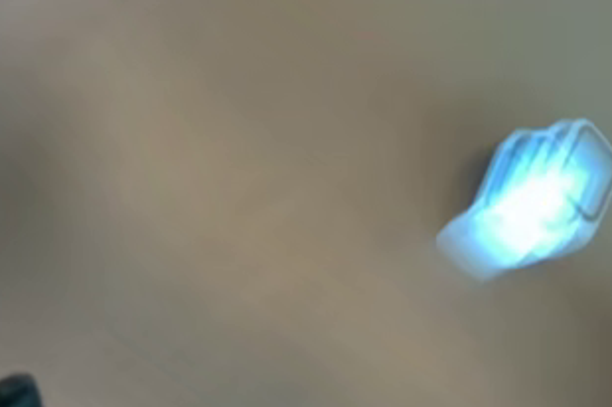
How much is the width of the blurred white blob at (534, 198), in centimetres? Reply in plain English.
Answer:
That'd be about 13 cm.
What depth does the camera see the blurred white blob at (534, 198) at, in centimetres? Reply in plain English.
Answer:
Around 62 cm.
